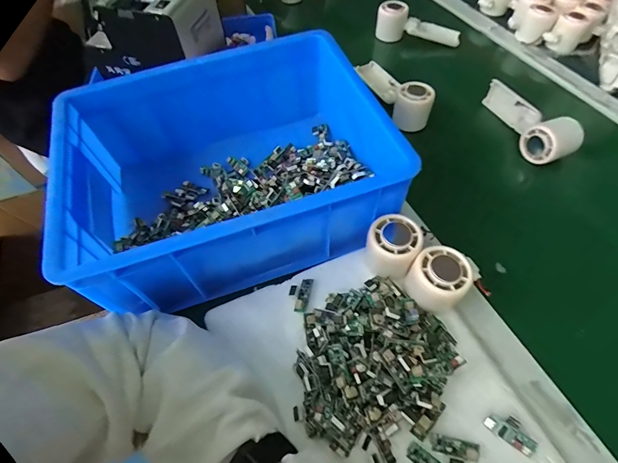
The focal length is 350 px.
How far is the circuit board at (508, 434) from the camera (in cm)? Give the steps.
Edge pixels: (486, 417), (535, 451)
Real span ≈ 5.3 cm
Apparent span = √((535 - 486)² + (451 - 417)²) = 60 px
Depth = focal length × real span / apparent span = 350 × 5.3 / 60 = 30.9 cm
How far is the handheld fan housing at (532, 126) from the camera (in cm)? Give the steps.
Edge pixels: (481, 101), (577, 150)
Real span ≈ 16.3 cm
Apparent span = √((577 - 481)² + (150 - 101)²) = 108 px
Depth = focal length × real span / apparent span = 350 × 16.3 / 108 = 52.8 cm
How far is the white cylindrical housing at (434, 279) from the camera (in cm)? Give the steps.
Edge pixels: (463, 254), (415, 302)
Real span ≈ 6.9 cm
Apparent span = √((463 - 415)² + (302 - 254)²) = 68 px
Depth = focal length × real span / apparent span = 350 × 6.9 / 68 = 35.5 cm
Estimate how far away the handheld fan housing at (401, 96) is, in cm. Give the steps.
Edge pixels: (354, 68), (434, 102)
Real span ≈ 14.2 cm
Apparent span = √((434 - 354)² + (102 - 68)²) = 87 px
Depth = focal length × real span / apparent span = 350 × 14.2 / 87 = 57.1 cm
